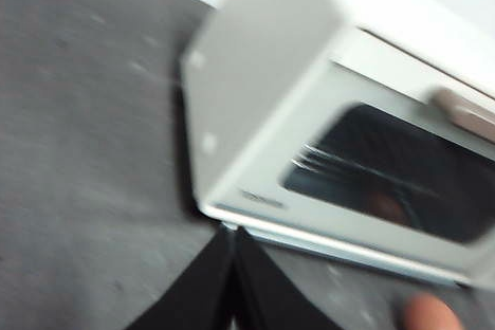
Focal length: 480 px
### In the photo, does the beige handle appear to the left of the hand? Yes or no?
No

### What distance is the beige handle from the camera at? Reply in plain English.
The camera is 28.2 centimetres from the beige handle.

